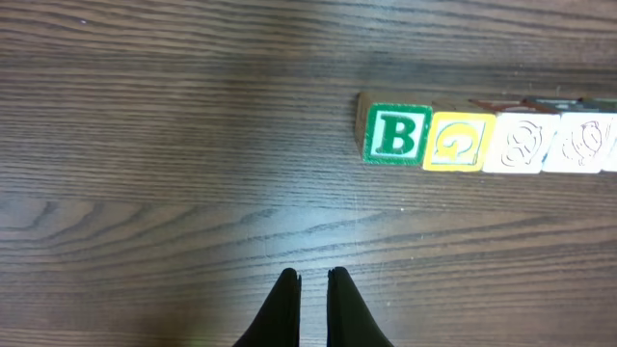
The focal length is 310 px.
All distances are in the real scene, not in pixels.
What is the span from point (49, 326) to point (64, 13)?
0.786ft

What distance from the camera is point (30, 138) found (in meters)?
0.181

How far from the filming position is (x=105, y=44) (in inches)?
6.25

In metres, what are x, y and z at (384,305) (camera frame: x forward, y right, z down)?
(0.236, 0.056, 0.099)

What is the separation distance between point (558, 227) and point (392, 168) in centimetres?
12.3

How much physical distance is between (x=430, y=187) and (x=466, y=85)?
0.062 metres

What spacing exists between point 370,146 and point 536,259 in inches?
6.42

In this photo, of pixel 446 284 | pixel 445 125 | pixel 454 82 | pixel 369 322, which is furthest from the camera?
pixel 446 284

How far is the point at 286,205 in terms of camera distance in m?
0.199

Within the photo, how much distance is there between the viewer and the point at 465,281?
0.226 metres

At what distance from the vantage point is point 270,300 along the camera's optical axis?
2.86 inches

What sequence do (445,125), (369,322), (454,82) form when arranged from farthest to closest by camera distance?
1. (454,82)
2. (445,125)
3. (369,322)

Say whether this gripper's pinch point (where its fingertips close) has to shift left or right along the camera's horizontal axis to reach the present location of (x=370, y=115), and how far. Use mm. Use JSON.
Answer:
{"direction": "right", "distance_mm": 29}

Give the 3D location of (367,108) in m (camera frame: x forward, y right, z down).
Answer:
(0.145, 0.027, -0.031)

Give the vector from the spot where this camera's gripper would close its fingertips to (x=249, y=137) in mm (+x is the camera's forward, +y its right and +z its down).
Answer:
(85, -34, -55)

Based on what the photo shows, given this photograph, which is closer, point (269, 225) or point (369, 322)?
point (369, 322)

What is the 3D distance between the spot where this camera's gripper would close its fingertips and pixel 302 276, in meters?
0.135

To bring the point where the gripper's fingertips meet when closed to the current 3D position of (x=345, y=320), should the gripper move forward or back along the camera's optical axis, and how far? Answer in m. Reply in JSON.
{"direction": "back", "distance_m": 0.031}

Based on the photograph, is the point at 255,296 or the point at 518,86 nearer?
the point at 518,86

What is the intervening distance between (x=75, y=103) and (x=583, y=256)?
1.107 ft

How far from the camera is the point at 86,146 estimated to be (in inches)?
7.20

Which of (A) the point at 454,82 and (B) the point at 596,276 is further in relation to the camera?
(B) the point at 596,276

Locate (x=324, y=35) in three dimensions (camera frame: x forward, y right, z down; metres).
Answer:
(0.157, 0.007, -0.070)

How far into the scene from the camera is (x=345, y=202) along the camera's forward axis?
19.8 cm

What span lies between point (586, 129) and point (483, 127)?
0.160 feet

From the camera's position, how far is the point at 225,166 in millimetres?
188

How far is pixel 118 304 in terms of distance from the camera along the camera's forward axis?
0.780ft
